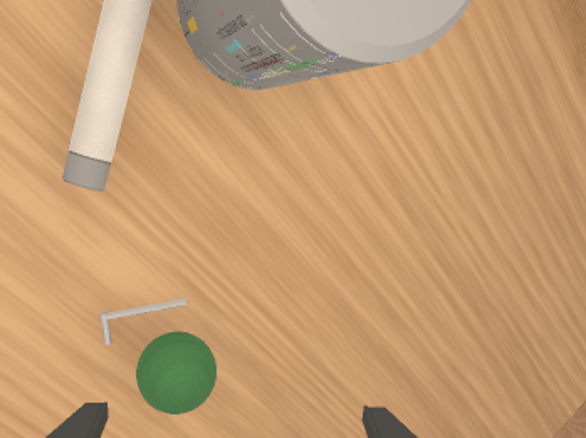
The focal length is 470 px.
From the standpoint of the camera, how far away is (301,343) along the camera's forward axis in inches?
10.81

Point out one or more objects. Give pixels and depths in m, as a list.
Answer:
- marker [118,37]: 0.189 m
- ball [177,373]: 0.205 m
- hex key [133,312]: 0.226 m

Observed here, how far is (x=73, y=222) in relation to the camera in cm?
21.0

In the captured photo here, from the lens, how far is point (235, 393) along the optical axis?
262mm

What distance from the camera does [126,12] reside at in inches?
7.44

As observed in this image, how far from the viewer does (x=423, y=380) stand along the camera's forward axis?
12.61 inches

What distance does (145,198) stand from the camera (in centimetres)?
22.2

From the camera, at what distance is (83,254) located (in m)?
0.21
